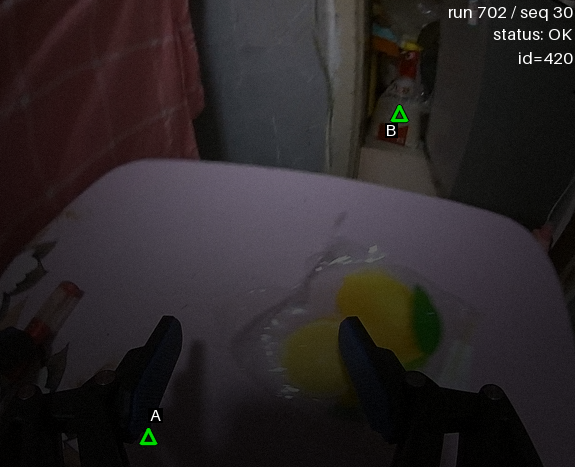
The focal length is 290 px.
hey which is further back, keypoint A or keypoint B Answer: keypoint B
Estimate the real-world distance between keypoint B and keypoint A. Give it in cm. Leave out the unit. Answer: 140.9
